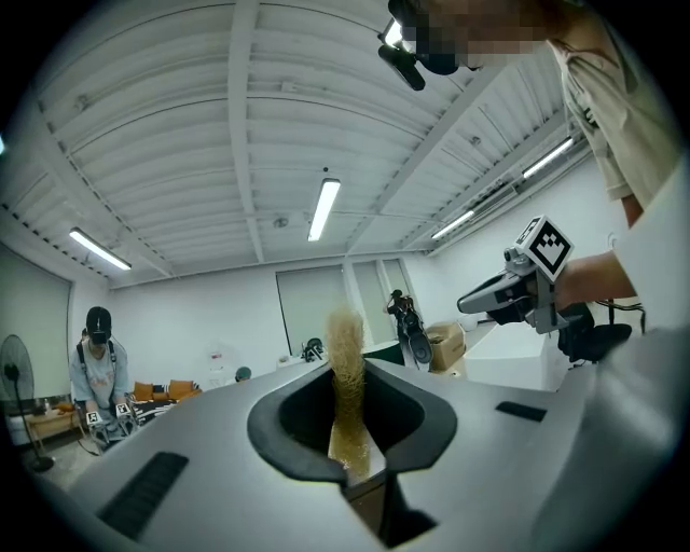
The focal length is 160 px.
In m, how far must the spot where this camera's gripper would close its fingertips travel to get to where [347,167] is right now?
2.152

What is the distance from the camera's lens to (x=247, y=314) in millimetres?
2859

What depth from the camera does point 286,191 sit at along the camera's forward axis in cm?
185.9

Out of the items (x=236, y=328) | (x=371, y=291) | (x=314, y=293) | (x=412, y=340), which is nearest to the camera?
(x=412, y=340)

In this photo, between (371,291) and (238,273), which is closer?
(238,273)

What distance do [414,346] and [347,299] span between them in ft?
6.290

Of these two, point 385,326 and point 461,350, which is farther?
point 385,326

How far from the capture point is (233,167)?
1283mm

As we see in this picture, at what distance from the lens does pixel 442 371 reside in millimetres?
2193

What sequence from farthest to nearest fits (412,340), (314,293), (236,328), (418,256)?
(418,256), (314,293), (236,328), (412,340)

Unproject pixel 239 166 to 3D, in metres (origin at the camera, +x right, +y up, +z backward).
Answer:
(-0.954, 1.012, -1.146)

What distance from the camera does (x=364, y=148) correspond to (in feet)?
4.991

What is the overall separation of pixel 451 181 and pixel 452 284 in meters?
3.435

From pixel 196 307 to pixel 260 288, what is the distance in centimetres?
135.3

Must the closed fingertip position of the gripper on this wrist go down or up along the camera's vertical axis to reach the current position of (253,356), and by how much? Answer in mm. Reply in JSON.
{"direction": "down", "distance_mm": 1419}

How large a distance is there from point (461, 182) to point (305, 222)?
291.6cm

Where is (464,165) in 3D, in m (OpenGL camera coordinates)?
(1.877, 1.786, -1.922)

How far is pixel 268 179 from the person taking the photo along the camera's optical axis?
1.602 meters

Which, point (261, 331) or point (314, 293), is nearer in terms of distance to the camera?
point (261, 331)

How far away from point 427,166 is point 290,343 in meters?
3.865

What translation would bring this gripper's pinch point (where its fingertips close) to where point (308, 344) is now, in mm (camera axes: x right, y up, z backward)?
(-744, -1288, -2990)

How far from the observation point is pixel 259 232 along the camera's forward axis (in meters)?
2.475

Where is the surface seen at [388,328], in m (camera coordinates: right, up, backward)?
(1.079, -1.255, -3.881)

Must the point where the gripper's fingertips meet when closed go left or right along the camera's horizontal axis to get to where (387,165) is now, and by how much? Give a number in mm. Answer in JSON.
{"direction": "right", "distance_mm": 539}

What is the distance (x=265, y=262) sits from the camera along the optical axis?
10.184ft

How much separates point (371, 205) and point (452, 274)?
12.406 feet

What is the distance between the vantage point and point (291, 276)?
3.522 meters
